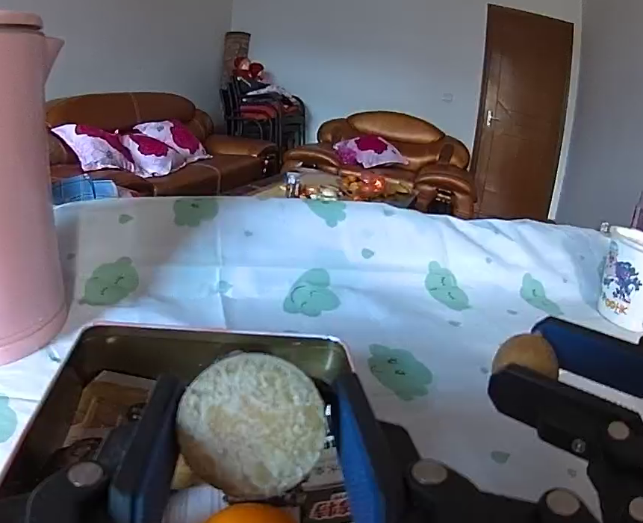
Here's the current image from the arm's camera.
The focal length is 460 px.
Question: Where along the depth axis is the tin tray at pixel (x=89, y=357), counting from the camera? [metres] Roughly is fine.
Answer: Roughly 0.23m.

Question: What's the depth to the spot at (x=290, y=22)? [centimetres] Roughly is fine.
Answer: 417cm, roughly.

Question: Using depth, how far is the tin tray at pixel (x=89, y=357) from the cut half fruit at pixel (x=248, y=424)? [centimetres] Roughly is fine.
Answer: I get 18cm.

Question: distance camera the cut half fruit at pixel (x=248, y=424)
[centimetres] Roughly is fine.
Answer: Estimated at 9cm.

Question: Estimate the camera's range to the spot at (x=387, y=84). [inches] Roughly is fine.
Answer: 162in.

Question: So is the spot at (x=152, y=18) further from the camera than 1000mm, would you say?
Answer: Yes.

